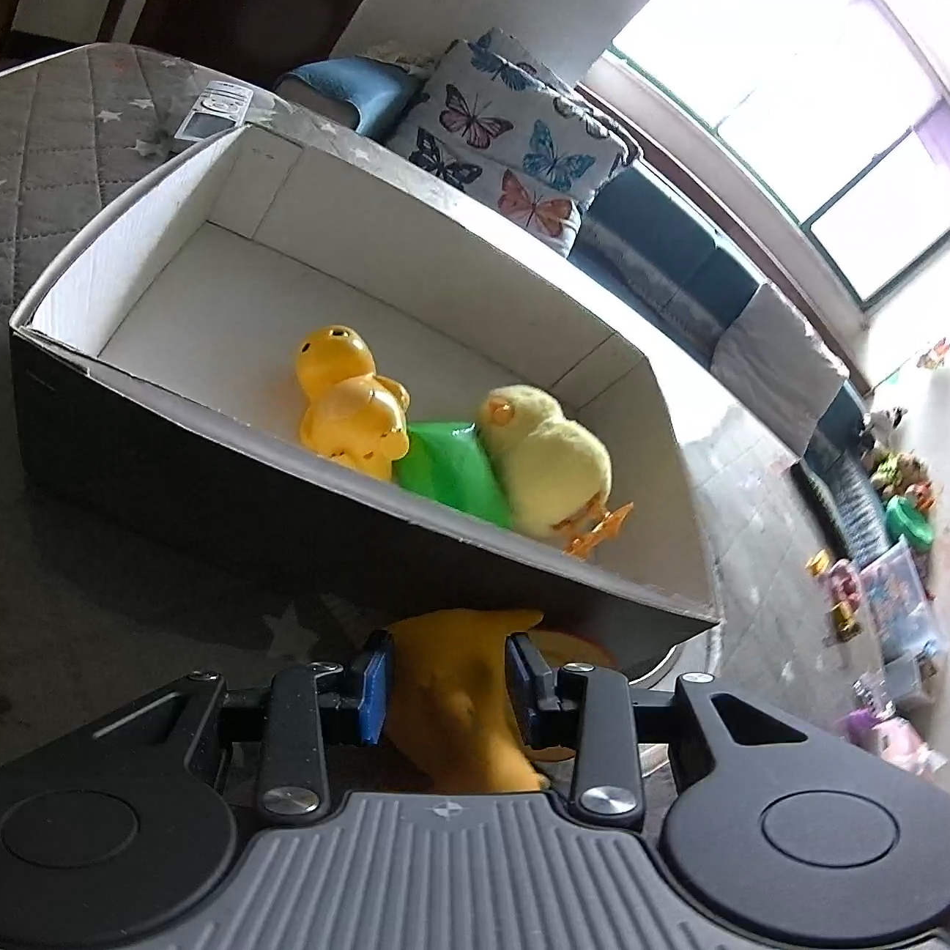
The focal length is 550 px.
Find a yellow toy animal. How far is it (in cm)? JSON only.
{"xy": [554, 469], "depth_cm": 22.7}
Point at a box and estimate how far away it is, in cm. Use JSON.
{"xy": [159, 402], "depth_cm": 11.5}
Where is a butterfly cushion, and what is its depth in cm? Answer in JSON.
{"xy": [488, 128], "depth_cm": 121.9}
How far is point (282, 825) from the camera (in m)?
0.057
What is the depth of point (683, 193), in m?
1.757
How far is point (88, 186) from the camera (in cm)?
22.4
